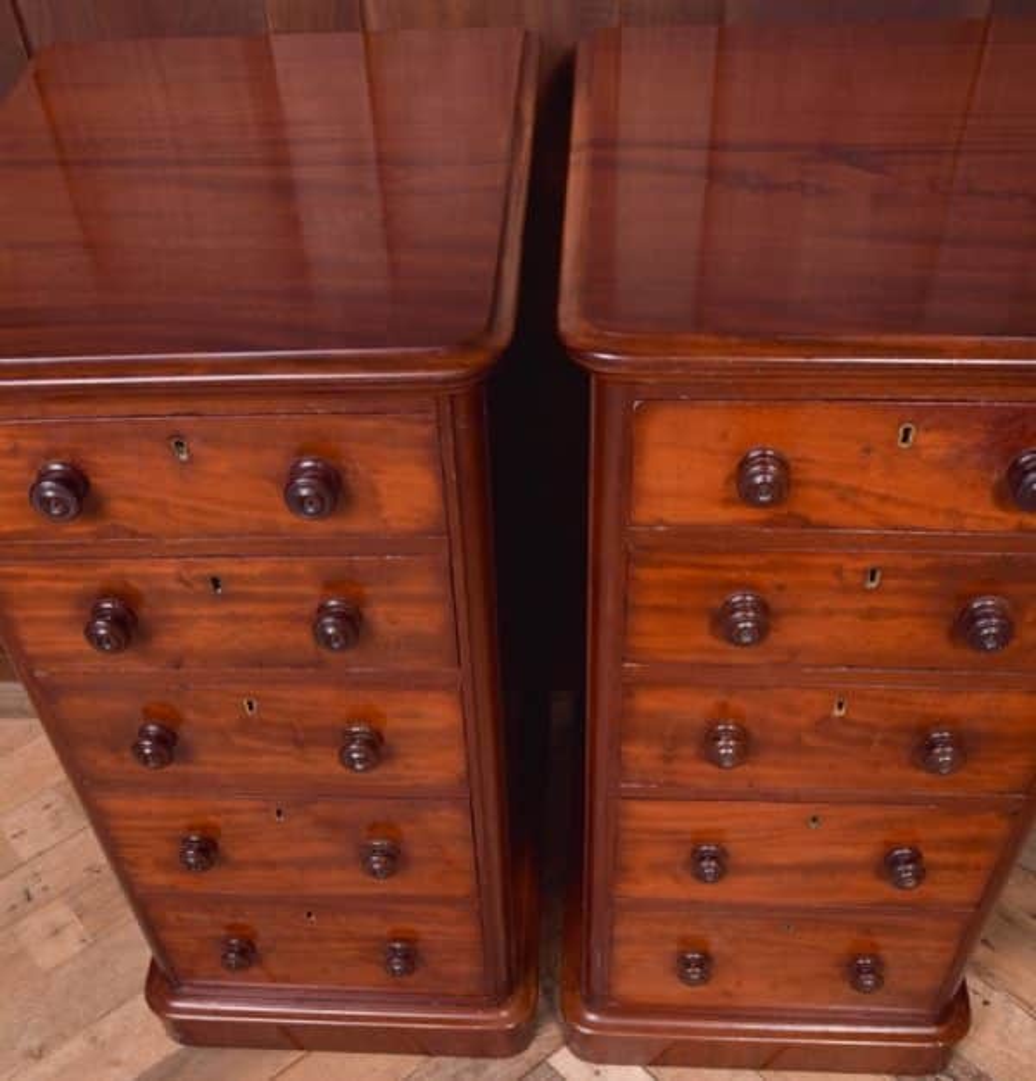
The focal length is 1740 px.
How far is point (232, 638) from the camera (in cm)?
150.0
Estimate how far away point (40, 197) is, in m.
1.466
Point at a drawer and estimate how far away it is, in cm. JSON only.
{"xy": [261, 736], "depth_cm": 158.0}
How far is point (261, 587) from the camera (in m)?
1.460
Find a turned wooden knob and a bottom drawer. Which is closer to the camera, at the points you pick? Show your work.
Turned wooden knob: at (313, 489), depth ≈ 136.1 cm
Bottom drawer: at (781, 959), depth ≈ 176.1 cm
Depths: 136.1 < 176.1
Closer: turned wooden knob
